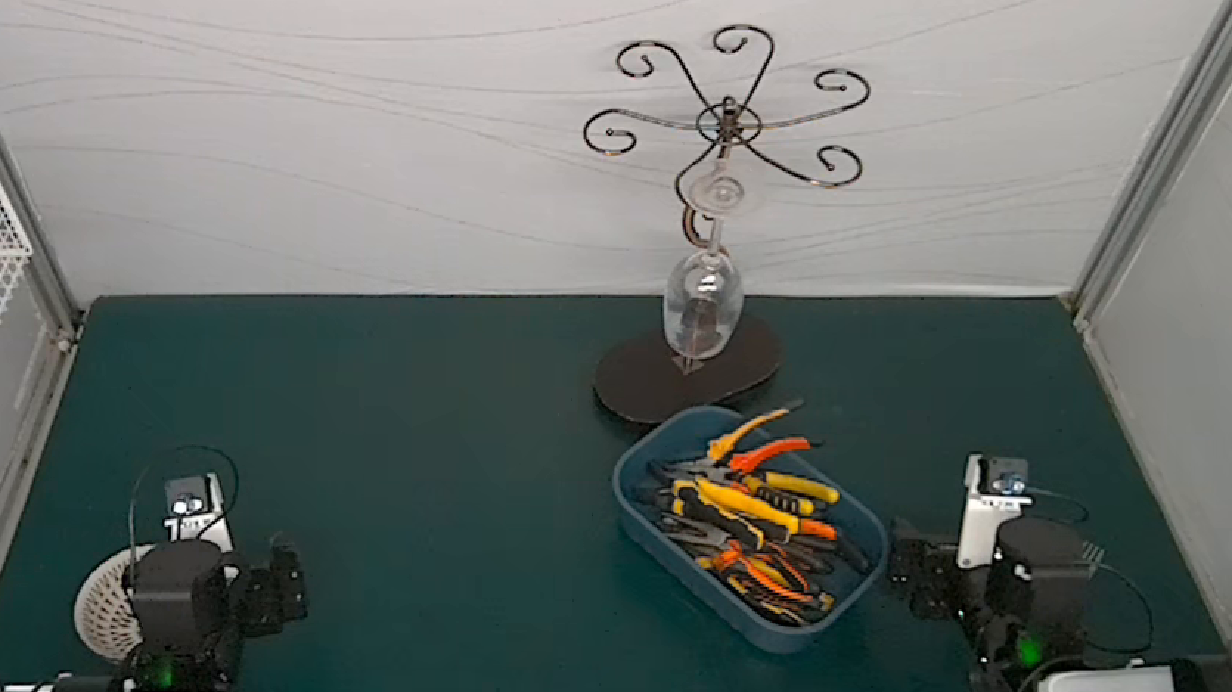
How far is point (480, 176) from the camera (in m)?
1.143
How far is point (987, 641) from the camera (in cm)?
77.1
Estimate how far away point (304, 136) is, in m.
1.088
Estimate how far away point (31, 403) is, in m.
1.209
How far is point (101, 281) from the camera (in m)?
1.252
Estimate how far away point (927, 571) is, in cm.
88.2
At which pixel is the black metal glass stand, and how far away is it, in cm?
(641, 387), 115.2 cm
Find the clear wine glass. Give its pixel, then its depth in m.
(701, 300), 1.009 m
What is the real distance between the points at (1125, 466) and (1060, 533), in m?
0.411
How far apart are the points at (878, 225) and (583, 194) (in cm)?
34.0
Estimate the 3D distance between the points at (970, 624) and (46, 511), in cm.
85.8
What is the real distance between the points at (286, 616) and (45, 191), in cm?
56.9
